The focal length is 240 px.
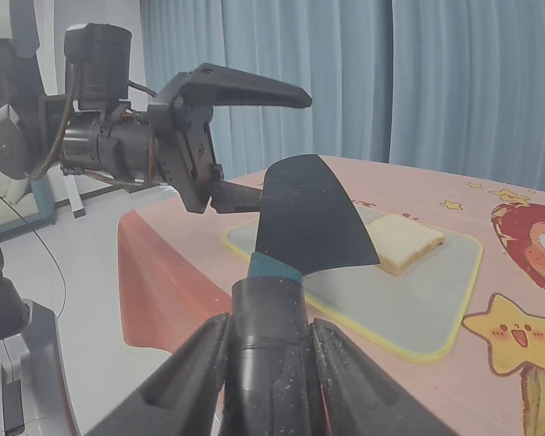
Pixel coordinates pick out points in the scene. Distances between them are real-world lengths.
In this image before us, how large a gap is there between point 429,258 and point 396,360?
12.7cm

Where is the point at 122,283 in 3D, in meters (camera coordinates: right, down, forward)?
(-0.262, 0.119, 0.386)

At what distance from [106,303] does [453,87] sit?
6.646ft

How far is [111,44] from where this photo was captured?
14.1 centimetres

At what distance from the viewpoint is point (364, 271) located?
21.6cm

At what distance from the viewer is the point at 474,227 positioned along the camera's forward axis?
0.268m

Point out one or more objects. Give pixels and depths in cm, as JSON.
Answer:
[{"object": "black-bladed knife", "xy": [314, 215], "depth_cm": 13.9}, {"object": "grey cutting board", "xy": [428, 299], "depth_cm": 17.3}]

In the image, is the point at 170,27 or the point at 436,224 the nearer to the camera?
the point at 436,224

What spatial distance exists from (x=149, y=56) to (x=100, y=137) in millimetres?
3339

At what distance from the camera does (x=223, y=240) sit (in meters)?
0.289

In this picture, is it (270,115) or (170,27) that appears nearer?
(270,115)

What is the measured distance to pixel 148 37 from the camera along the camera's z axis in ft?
7.703

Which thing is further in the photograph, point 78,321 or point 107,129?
point 78,321

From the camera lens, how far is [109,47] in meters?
0.141

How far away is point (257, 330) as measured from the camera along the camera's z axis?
72 millimetres

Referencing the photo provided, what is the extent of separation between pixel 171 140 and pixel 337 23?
4.066ft

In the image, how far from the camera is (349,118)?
1.108 m

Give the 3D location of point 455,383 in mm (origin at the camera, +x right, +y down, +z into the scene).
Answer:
(108, 102, 110)
